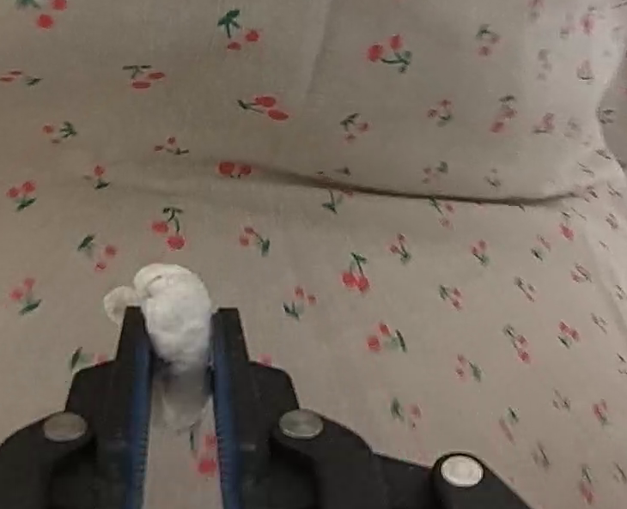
| depth separation the spot at (x=429, y=29) to the spot at (x=211, y=173) (metres) | 0.031 |
| the spot at (x=251, y=328) vs the spot at (x=344, y=480) nearer camera | spot at (x=344, y=480) |
| the spot at (x=438, y=196) range from camera (metres) | 0.273 |
| dist the spot at (x=515, y=196) to the spot at (x=429, y=29) (metres) | 0.145 |
| the spot at (x=553, y=134) depth value (metres) | 0.282 |
| the spot at (x=515, y=196) depth value (metres) | 0.300 |
